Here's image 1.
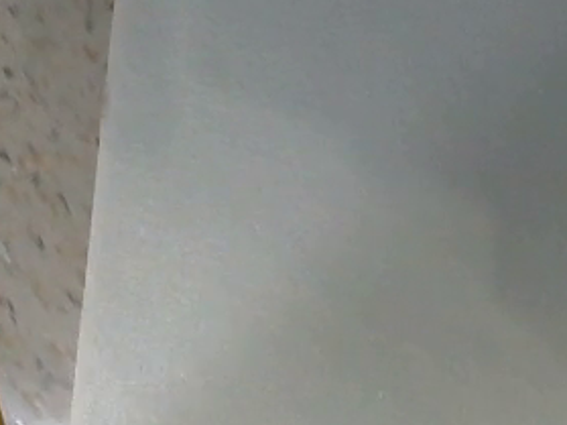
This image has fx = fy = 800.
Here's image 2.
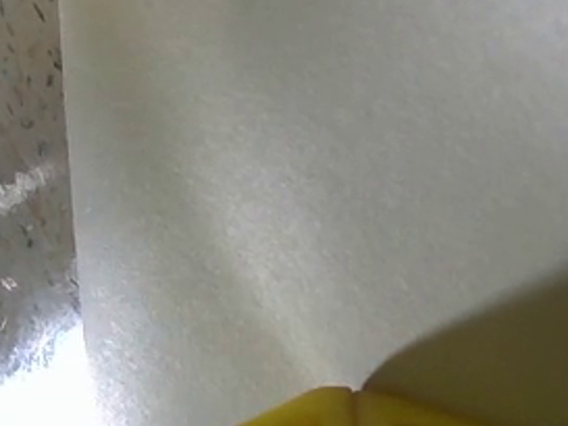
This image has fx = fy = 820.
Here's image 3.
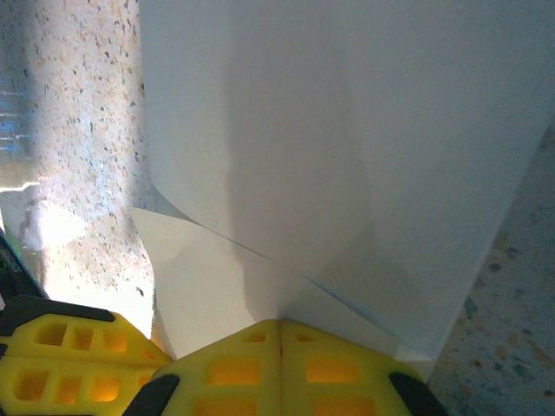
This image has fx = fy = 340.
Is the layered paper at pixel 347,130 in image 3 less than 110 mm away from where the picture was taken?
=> yes
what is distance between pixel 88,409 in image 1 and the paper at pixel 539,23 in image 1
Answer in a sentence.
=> That's roughly 111 mm.
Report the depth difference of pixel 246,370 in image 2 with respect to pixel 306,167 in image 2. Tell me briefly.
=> 25 mm behind.
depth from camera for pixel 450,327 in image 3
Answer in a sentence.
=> That's 62 mm.
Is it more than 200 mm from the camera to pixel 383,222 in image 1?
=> no
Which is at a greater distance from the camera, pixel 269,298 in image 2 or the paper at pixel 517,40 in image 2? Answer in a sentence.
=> Pixel 269,298 in image 2 is further away.
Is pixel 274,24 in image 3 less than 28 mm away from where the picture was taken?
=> no
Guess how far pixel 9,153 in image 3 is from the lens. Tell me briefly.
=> 242 mm or so.
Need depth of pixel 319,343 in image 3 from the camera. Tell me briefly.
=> Around 76 mm.
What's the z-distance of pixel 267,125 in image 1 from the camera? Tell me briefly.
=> Roughly 117 mm.
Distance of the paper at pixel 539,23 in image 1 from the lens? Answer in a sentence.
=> It's about 91 mm away.
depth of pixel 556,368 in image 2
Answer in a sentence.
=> It's 72 mm away.
